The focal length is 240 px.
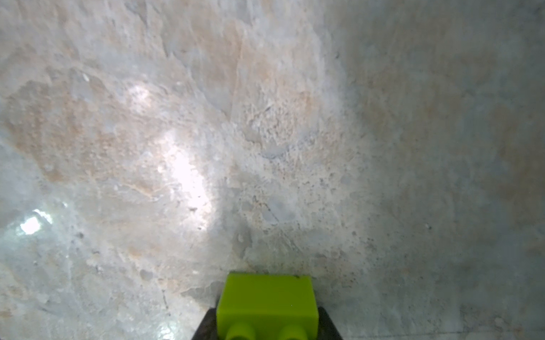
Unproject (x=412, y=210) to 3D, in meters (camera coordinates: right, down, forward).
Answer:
(0.049, 0.014, 0.086)

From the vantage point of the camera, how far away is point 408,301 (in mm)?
94

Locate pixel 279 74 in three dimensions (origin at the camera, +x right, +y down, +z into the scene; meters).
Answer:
(0.002, -0.027, 0.077)

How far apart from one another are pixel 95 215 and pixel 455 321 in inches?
5.72

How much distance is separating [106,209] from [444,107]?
0.394 ft

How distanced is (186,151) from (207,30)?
0.036 meters

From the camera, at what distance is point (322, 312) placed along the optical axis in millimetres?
83

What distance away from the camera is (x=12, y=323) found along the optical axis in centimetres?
9.6

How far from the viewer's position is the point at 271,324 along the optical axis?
0.073 meters

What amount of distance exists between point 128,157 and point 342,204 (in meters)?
0.076

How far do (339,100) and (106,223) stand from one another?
0.305 ft

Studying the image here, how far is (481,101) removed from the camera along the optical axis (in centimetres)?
7.9

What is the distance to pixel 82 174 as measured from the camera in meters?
0.083

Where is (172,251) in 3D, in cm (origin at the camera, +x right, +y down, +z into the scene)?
(-3.9, 2.9, 8.9)

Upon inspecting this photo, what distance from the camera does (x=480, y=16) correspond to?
0.074 metres

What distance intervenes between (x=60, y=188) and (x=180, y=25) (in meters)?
0.069

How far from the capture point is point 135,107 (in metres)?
0.079

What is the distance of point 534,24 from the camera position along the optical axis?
0.075 m
